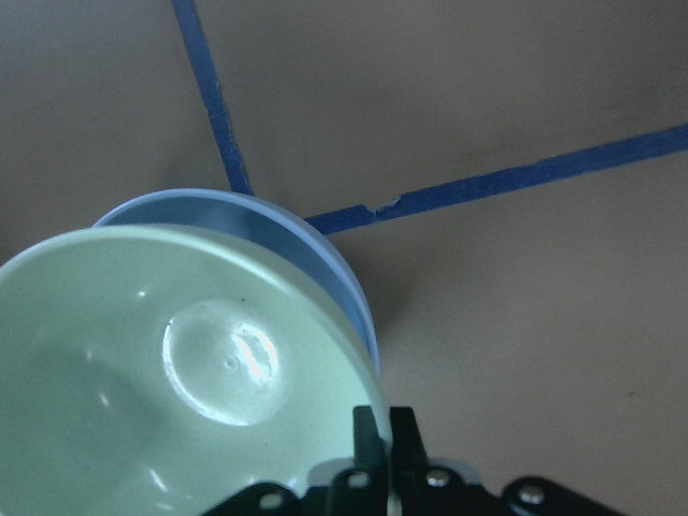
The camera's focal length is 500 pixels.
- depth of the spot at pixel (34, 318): 15.4 cm
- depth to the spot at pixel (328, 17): 20.7 cm
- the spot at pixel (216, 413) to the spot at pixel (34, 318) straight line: 7.3 cm
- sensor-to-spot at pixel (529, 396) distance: 23.8 cm
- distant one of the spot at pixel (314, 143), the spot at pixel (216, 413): the spot at pixel (314, 143)
